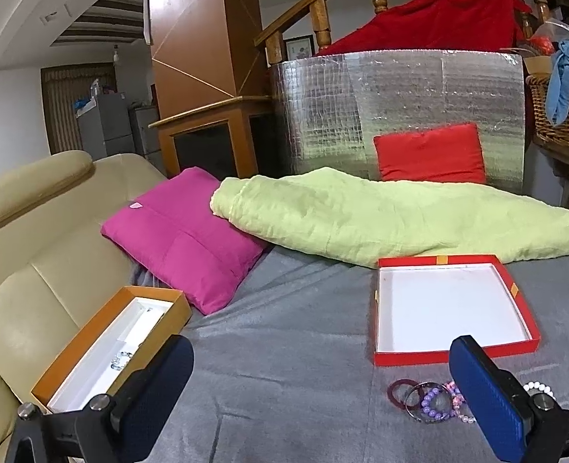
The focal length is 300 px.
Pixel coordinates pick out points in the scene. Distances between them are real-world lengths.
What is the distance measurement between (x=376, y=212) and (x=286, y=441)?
1.695ft

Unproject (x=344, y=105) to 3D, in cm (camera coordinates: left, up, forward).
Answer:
(-22.3, 49.9, 109.9)

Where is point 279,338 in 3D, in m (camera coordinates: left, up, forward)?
(0.010, -0.183, 0.494)

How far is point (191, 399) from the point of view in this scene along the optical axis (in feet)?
1.307

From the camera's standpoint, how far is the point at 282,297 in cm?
59.3

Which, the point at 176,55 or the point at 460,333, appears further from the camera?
the point at 176,55

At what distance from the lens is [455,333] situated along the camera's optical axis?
0.402 meters

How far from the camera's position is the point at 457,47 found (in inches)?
33.36

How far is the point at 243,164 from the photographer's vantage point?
1106mm

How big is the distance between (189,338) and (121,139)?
4.360 meters

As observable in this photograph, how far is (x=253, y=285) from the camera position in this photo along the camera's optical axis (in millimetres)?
660

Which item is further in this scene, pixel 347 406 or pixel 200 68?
pixel 200 68

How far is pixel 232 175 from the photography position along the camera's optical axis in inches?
44.90

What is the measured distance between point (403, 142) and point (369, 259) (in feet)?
2.059

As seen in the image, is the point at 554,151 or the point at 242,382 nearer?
the point at 242,382

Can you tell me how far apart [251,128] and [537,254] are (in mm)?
1018

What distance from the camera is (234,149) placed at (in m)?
1.092
